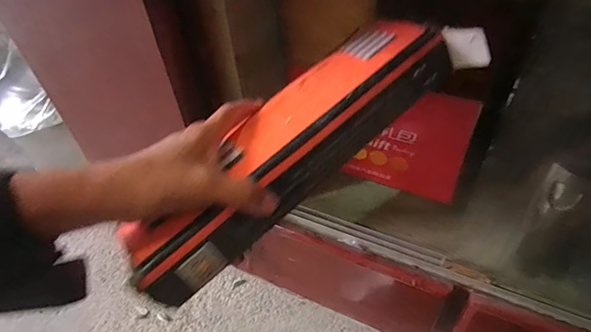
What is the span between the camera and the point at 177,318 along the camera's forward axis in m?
0.675

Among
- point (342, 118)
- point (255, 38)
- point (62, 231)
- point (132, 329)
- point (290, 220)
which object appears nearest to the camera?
point (62, 231)

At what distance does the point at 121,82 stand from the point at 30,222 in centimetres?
29.2

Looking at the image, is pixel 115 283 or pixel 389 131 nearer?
pixel 389 131

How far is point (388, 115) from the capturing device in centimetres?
31.3

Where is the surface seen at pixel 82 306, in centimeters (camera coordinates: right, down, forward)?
(-39.2, 25.9, 70.4)

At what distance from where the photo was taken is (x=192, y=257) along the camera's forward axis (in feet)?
0.859

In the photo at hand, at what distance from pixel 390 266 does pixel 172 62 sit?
0.342m

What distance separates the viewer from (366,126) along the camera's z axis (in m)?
0.304

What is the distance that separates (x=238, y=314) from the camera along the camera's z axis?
2.203 ft

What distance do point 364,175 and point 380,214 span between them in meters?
0.068

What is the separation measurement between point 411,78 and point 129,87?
347 mm

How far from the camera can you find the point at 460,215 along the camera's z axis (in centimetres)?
51.3

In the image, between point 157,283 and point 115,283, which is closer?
point 157,283

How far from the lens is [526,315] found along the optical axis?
0.426 m

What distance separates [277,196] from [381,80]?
0.407 feet

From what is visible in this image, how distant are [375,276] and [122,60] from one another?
1.671 feet

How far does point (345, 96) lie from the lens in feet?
0.977

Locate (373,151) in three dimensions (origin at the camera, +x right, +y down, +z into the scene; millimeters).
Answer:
(108, -19, 530)

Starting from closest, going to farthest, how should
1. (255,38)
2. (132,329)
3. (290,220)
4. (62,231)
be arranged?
1. (62,231)
2. (255,38)
3. (290,220)
4. (132,329)

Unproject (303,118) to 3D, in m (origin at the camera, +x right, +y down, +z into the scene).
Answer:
(0.007, -0.037, 0.296)

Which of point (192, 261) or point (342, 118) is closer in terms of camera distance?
point (192, 261)

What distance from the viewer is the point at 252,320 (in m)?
0.662
